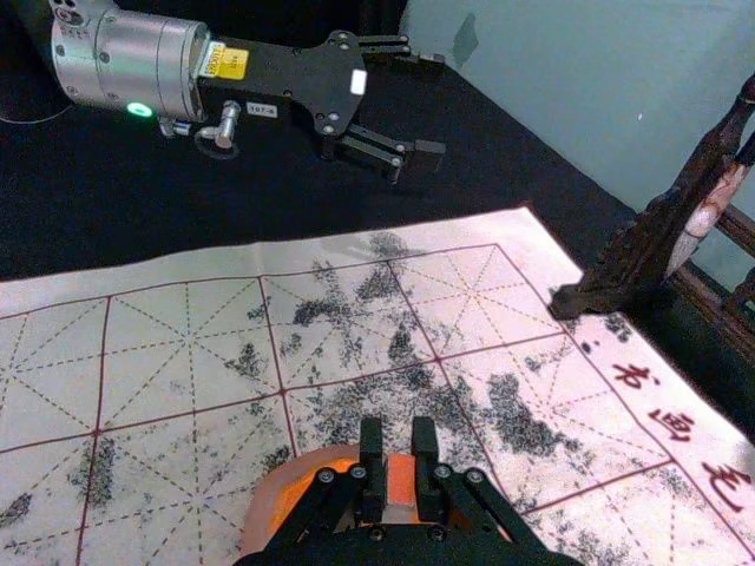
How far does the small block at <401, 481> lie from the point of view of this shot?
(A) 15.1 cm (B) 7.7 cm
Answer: (A)
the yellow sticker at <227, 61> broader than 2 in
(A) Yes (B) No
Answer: (B)
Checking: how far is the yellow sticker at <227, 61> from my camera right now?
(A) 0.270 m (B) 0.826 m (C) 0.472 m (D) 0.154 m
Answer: (A)
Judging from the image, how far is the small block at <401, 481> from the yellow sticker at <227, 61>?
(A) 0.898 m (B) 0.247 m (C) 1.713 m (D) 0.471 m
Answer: (B)
